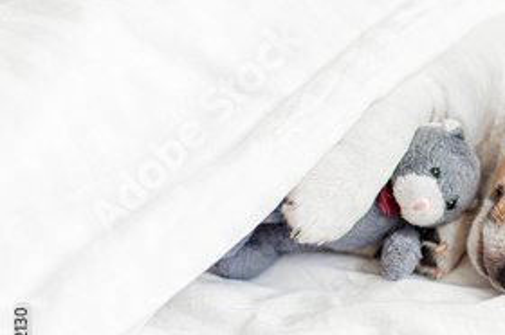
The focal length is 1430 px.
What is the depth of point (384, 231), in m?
0.64
